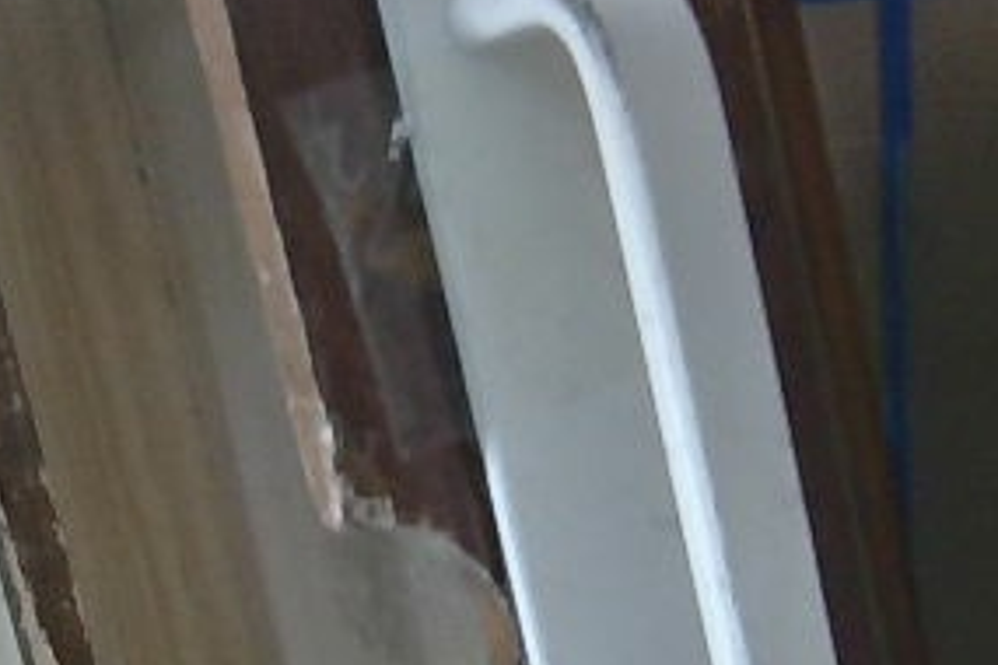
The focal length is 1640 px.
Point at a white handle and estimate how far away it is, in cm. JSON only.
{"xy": [604, 505], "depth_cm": 20.6}
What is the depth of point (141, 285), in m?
0.334
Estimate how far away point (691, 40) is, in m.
0.177
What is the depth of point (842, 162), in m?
0.373
